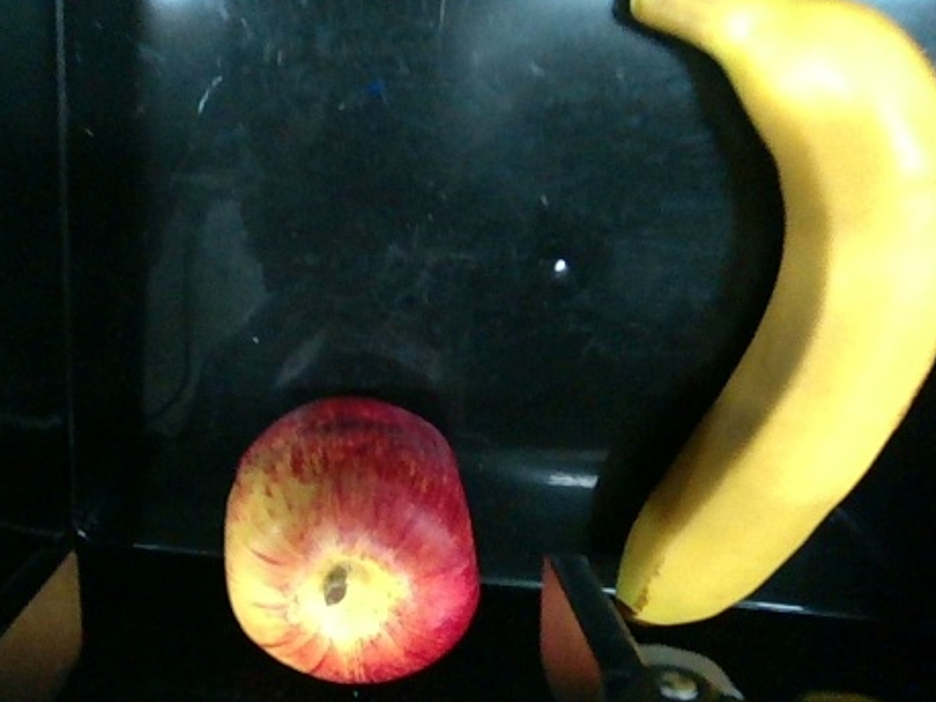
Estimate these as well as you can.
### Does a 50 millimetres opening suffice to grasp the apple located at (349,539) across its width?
No.

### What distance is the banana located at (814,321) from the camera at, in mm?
203 millimetres.

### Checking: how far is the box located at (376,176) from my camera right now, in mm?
231 millimetres.

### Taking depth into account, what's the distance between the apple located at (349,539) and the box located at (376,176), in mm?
102 millimetres.

